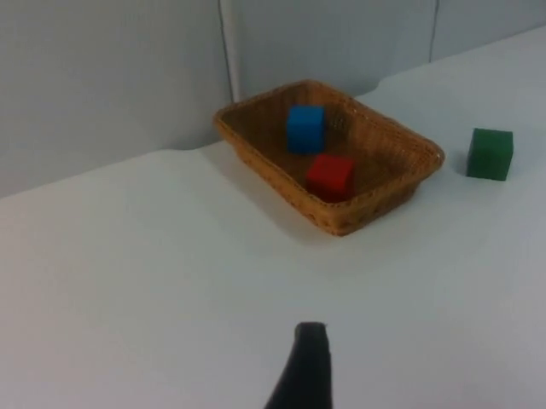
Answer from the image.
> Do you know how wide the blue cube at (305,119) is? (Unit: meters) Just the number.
0.051
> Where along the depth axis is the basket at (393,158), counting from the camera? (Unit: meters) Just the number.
0.704
